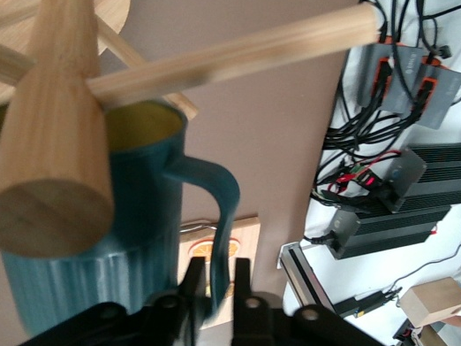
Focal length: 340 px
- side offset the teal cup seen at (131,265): Left 0.031 m
